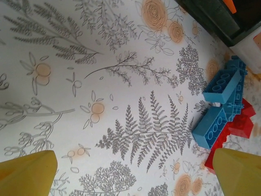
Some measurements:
### Determine whether the loose blue bricks @ (222, 83) is within 30 cm of the end-effector fingertips.
yes

